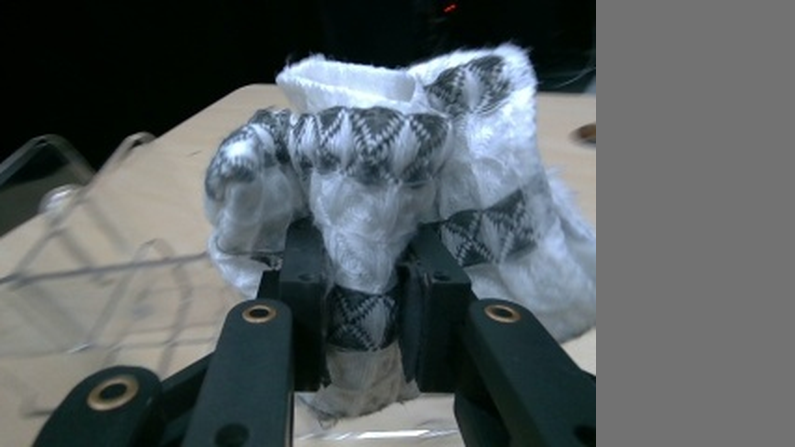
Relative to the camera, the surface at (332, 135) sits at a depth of 7.9 cm.
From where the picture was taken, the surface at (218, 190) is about 8.8 cm away.
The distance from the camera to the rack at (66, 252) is 43.6 cm.
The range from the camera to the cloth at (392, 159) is 7.5 cm.
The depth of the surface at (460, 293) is 7.0 cm.
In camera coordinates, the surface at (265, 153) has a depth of 8.8 cm.
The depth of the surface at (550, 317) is 9.1 cm.
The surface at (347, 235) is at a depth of 8.1 cm.
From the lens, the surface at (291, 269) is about 7.6 cm away.
